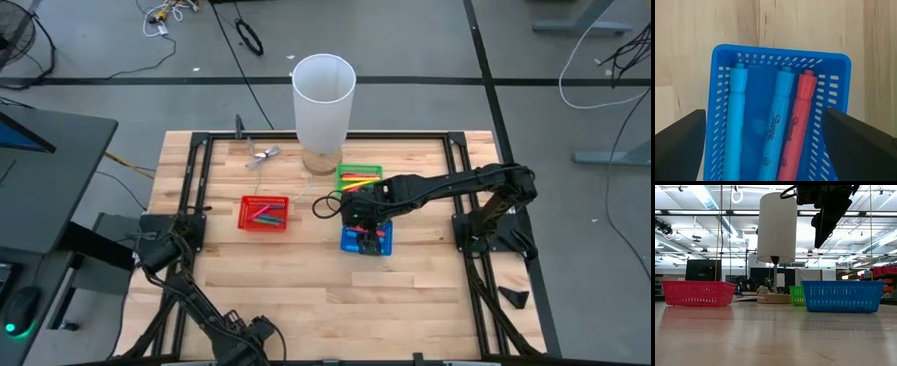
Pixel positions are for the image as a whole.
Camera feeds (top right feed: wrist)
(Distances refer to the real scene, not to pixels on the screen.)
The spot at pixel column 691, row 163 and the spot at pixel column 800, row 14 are 205mm apart.
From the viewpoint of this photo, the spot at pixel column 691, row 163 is 82mm away.
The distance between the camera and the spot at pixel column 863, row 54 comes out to 260mm.
